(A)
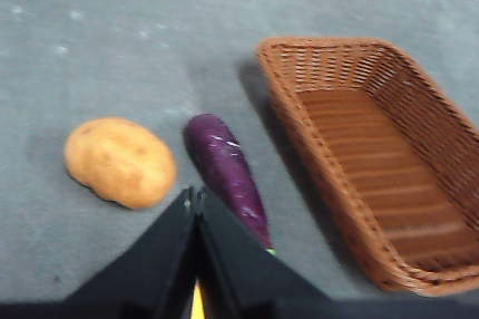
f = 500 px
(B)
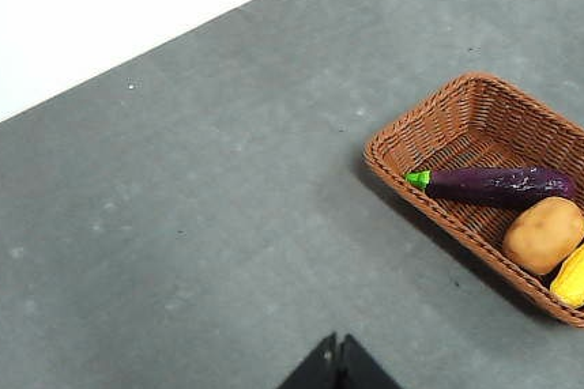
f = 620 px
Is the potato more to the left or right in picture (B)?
right
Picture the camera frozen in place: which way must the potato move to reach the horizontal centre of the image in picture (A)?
right
